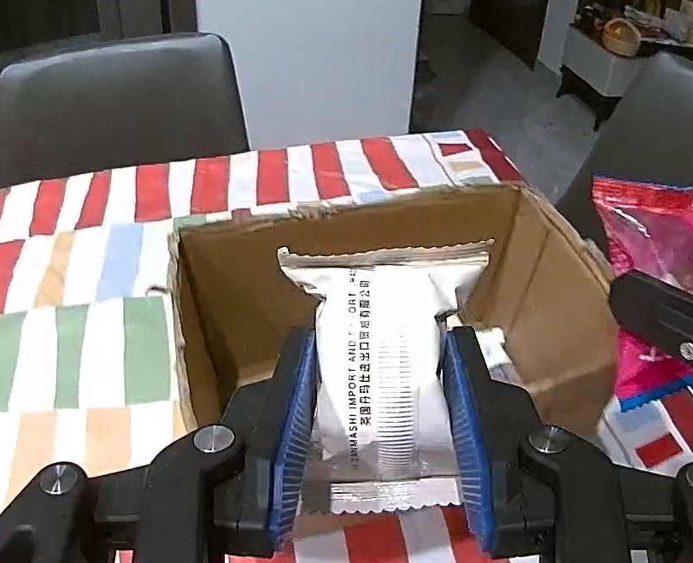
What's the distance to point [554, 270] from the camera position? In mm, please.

323 millimetres

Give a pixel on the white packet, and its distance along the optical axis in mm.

[378, 372], 115 millimetres

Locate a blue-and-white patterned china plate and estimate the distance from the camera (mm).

There isn't a blue-and-white patterned china plate in this view.

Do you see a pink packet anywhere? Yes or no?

yes

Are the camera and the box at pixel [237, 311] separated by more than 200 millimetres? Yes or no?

yes

